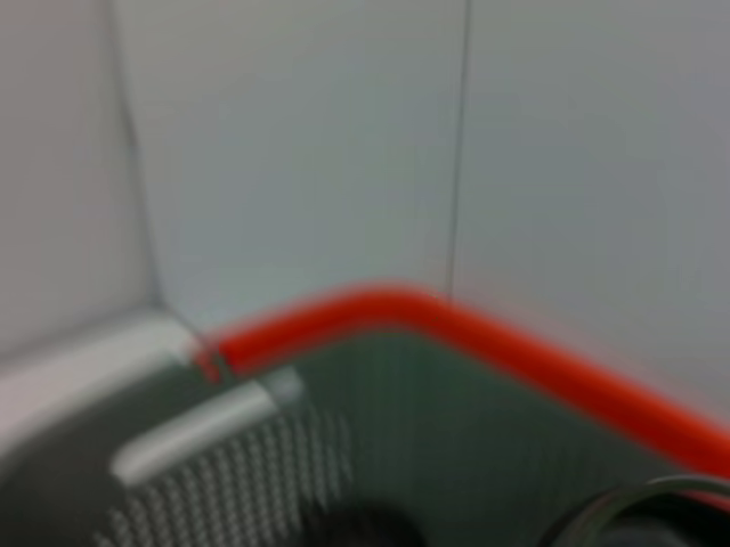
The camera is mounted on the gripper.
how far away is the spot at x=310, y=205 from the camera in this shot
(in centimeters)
53.8 centimeters.
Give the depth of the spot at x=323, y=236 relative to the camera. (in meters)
0.537 meters.
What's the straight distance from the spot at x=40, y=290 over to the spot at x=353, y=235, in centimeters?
36.1 centimeters.
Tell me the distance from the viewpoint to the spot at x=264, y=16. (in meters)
0.505 meters.
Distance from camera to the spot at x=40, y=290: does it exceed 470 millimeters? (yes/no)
Yes.
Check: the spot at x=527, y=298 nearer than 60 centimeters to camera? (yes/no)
Yes.
